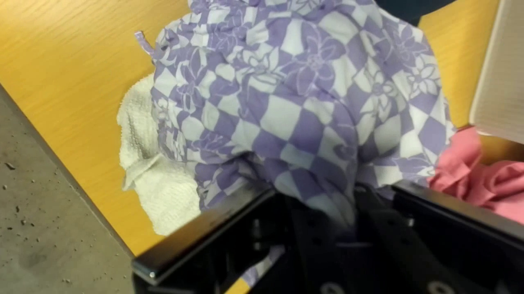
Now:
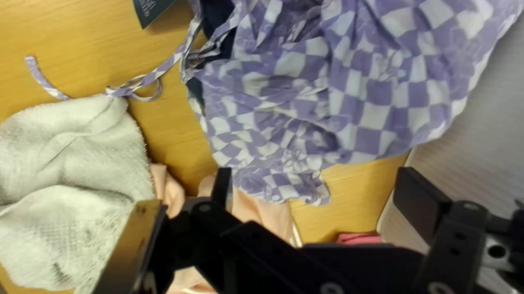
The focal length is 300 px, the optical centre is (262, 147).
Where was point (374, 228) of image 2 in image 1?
[467, 121]
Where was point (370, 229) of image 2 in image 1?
[463, 123]
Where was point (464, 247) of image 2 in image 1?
on the gripper
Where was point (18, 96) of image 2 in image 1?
[131, 71]
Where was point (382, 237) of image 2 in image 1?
[477, 127]
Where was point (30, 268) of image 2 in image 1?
[182, 209]
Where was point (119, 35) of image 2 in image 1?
out of view
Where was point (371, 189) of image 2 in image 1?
[458, 83]
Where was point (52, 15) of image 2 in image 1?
out of view
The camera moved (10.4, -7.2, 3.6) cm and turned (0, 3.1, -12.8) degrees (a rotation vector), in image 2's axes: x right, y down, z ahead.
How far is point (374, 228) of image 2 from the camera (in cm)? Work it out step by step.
In image 1: (467, 121)
Lens distortion: small
Corrected for the turn = (467, 121) rotated by (0, -3.1, 12.8) degrees = (445, 165)
Disparity in x = 445 - 374 = 71 px
Pixels from centre = 445 - 262 = 183 px
Depth = (focal length * move right - pixels from centre * move ahead) / disparity = (300 * 10.4 - 183 * 3.6) / 71 = (3120 - 658.8) / 71 = 2461.2 / 71 = 34.7 cm
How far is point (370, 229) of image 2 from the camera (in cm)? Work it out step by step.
In image 1: (463, 123)
Lens distortion: small
Corrected for the turn = (463, 123) rotated by (0, -3.1, 12.8) degrees = (441, 166)
Disparity in x = 441 - 370 = 71 px
Pixels from centre = 441 - 262 = 179 px
Depth = (focal length * move right - pixels from centre * move ahead) / disparity = (300 * 10.4 - 179 * 3.6) / 71 = (3120 - 644.4) / 71 = 2475.6 / 71 = 34.9 cm
